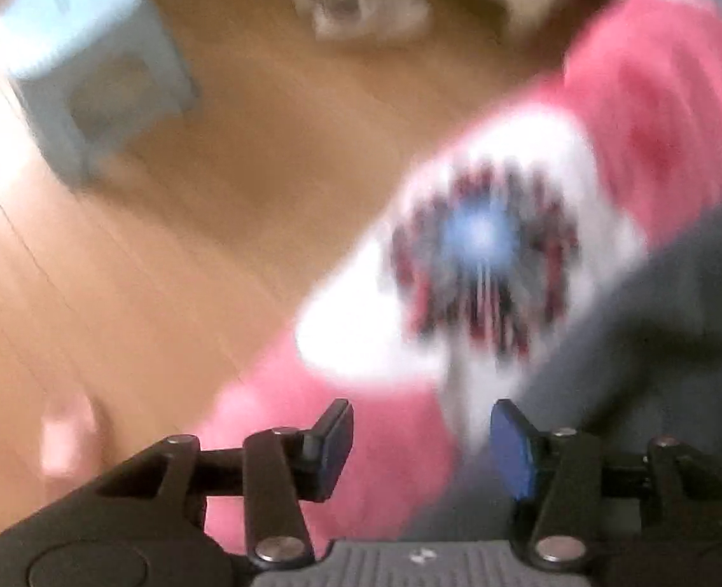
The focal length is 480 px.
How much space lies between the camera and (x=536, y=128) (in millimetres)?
301

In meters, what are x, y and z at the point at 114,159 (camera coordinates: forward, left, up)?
(0.746, 0.446, 0.235)

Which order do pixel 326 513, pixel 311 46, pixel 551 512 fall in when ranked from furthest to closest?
1. pixel 311 46
2. pixel 326 513
3. pixel 551 512

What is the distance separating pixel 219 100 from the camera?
0.797 meters

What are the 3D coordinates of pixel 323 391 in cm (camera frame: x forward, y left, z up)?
(23.3, 1.9, -4.8)

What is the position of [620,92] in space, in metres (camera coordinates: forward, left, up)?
(0.314, -0.201, 0.163)

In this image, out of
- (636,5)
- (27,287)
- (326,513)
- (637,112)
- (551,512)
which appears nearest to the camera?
(551,512)

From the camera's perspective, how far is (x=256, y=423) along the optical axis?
23.2cm

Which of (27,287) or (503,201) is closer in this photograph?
(503,201)

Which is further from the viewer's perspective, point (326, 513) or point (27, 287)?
point (27, 287)

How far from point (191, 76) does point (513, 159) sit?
70.5 cm

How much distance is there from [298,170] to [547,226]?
0.589 m

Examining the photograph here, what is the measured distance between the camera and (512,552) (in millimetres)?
58

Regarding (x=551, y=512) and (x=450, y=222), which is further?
(x=450, y=222)

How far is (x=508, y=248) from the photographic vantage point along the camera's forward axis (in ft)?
0.852

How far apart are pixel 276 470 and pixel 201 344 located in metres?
0.661

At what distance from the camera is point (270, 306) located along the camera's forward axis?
0.731 metres

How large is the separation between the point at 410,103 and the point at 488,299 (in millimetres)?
701

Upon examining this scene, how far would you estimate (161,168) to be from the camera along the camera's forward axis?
2.475 feet

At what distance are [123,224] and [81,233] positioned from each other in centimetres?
8.2

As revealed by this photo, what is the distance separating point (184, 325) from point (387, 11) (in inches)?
27.39

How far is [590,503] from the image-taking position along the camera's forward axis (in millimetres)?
66

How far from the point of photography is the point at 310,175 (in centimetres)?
78.9
